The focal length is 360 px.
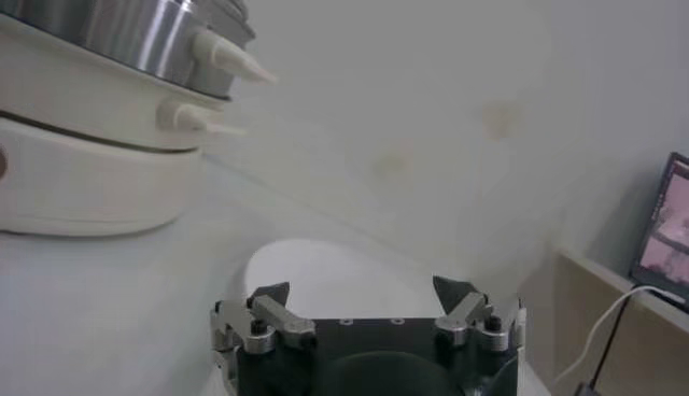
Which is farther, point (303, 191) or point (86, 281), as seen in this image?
point (303, 191)

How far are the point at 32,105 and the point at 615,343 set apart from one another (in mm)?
711

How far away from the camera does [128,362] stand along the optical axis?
21.5 cm

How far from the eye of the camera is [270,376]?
5.16 inches

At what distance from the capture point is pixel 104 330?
22.7 centimetres

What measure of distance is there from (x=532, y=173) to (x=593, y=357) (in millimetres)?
333

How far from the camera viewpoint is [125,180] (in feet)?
0.941

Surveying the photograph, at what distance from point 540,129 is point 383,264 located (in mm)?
397

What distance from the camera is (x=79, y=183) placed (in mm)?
262

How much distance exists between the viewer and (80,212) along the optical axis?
0.273m

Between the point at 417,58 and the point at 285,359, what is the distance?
614 millimetres

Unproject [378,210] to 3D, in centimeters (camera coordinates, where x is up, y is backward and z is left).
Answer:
(-1.2, -70.3, -6.1)

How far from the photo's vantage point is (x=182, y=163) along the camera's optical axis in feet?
1.103

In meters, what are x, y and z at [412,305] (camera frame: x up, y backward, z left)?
(-0.133, -0.470, -0.087)

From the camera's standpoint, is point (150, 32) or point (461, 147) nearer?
point (150, 32)

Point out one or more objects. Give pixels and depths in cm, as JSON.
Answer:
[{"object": "plate", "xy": [324, 269], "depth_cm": 43.7}]

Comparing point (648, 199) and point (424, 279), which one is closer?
point (424, 279)

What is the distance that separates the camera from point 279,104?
655 mm
